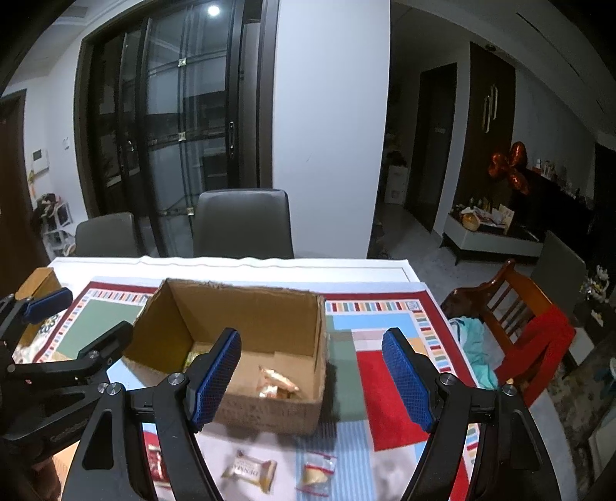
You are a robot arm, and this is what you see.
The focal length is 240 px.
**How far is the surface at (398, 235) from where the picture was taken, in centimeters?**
Around 249.9 centimeters

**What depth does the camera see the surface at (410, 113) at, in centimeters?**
Around 270.0 centimeters

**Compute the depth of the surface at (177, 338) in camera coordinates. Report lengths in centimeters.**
Around 32.9 centimeters

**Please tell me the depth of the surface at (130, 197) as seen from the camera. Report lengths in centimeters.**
Around 135.8 centimeters

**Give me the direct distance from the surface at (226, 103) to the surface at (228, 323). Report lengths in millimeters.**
Around 1280 millimeters

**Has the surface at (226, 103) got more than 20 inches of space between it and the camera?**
Yes

